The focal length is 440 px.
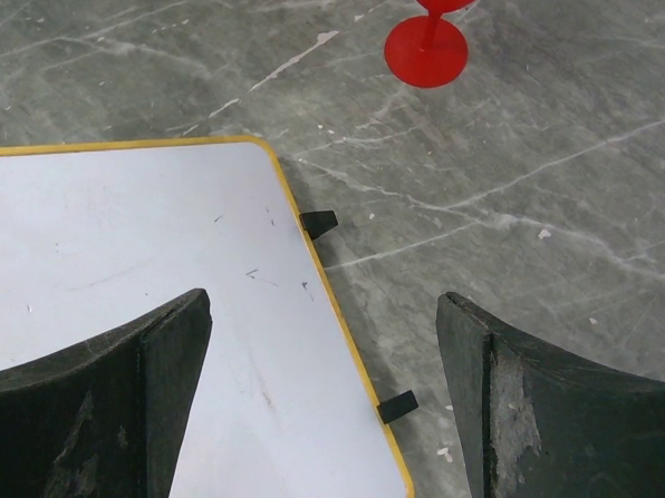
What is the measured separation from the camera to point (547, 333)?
0.335m

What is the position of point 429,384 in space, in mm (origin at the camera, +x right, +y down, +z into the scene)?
(73, 103, 332)

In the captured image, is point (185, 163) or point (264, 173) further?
point (264, 173)

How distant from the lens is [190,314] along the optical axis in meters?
0.126

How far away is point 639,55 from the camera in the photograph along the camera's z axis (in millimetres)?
383

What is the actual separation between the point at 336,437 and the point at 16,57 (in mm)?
453

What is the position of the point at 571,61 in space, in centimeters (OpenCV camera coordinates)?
(21.5, -16.8, 38.5)

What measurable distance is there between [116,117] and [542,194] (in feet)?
1.248

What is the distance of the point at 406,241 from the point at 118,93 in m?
0.296

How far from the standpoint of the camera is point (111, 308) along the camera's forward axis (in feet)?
0.827

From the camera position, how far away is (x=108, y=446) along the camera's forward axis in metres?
0.081

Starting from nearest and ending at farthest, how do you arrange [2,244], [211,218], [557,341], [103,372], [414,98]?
[103,372], [2,244], [211,218], [557,341], [414,98]

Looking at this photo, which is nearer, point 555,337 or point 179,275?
point 179,275

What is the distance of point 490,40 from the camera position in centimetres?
39.5

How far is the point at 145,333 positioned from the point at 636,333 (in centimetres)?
36.4

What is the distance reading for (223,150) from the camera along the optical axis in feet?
1.094

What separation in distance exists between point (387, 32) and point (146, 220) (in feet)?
0.907

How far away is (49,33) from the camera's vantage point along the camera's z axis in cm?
42.3

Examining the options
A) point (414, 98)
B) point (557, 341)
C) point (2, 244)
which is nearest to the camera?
point (2, 244)

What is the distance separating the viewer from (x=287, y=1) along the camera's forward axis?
416 mm

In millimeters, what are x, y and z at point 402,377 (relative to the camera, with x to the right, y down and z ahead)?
(53, 98, 334)

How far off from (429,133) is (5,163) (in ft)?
1.000

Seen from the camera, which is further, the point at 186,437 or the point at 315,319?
the point at 315,319
